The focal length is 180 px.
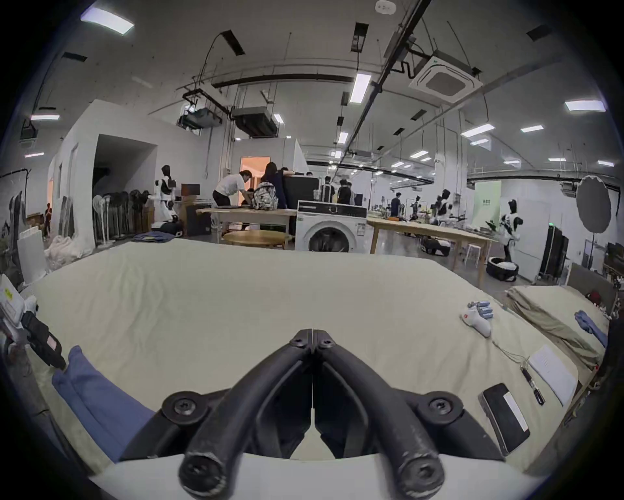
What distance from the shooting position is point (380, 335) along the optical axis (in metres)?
0.390

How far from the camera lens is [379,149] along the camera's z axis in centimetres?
788.4

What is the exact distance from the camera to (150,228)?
3562 millimetres

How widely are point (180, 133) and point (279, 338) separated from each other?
6.521 meters

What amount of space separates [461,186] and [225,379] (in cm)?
772.9

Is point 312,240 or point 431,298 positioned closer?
point 431,298

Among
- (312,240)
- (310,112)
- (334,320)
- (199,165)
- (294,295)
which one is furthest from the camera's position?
(310,112)

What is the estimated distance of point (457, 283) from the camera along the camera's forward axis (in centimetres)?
70.2

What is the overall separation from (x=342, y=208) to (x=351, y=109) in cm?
770.0

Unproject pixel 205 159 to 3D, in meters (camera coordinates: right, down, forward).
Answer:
(-3.712, -3.157, 5.249)

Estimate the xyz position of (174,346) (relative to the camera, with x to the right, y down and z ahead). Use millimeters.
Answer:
(-284, 199, 278)

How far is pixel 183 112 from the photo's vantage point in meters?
3.883

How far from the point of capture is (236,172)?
20.133ft

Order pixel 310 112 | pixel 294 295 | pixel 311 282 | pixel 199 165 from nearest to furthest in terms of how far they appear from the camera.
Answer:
pixel 294 295
pixel 311 282
pixel 199 165
pixel 310 112

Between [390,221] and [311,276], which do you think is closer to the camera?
[311,276]

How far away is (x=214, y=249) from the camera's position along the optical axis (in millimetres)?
940

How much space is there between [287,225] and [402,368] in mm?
1677

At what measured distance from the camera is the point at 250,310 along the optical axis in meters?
0.457

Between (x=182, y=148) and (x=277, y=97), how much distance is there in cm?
426.3

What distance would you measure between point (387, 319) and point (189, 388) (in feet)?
1.569

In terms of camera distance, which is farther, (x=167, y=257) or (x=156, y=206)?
(x=156, y=206)

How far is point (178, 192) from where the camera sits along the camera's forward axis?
447.4cm

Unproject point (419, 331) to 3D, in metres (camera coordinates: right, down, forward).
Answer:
(0.277, 0.210, 0.394)
